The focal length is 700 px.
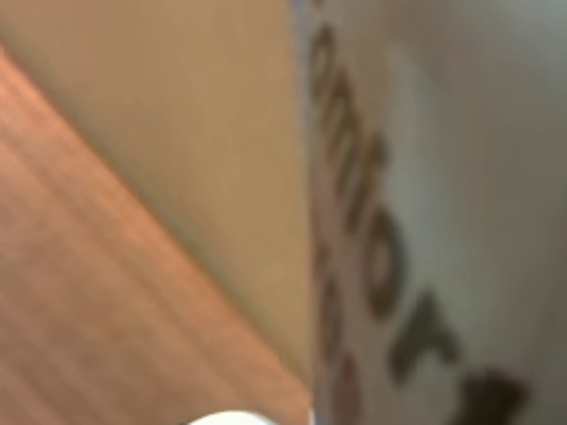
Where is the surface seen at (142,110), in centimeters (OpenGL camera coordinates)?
(-5.9, 4.5, -32.1)

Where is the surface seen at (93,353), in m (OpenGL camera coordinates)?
(-0.074, -0.056, -0.298)

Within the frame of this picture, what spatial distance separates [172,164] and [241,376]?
0.339 ft

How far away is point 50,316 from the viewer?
29.5 cm

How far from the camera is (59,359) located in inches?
11.37

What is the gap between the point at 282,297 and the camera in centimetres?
33.9

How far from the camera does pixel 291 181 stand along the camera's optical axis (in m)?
0.301

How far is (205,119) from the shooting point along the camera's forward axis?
306mm

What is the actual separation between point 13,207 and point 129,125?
0.059 meters

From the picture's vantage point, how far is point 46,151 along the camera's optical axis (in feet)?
1.071

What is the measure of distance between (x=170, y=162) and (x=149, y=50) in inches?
2.04

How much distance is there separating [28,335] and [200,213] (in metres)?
0.089

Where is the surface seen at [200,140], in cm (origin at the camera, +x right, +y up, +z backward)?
(-3.4, 3.1, -31.3)

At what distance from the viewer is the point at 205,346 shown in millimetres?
330

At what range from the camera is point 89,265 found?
1.030 ft

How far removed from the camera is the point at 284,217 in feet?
1.028
